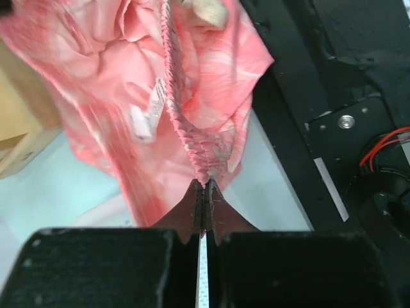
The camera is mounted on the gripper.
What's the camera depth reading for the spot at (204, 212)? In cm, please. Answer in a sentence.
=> The spot at (204, 212) sits about 9.7 cm away.
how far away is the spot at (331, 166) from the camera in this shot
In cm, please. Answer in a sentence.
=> It's 27.2 cm away.
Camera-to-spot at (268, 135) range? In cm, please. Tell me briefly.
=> Maybe 29.6 cm.
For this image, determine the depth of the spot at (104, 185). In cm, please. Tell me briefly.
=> Roughly 42.7 cm from the viewpoint.
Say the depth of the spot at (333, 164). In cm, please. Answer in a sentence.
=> It's about 27.0 cm away.
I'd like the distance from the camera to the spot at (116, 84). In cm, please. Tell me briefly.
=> Approximately 24.7 cm.
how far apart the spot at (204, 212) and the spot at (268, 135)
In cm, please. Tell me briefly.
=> roughly 21.8 cm
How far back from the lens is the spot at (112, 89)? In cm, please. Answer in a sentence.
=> The camera is 24.6 cm from the spot at (112, 89).
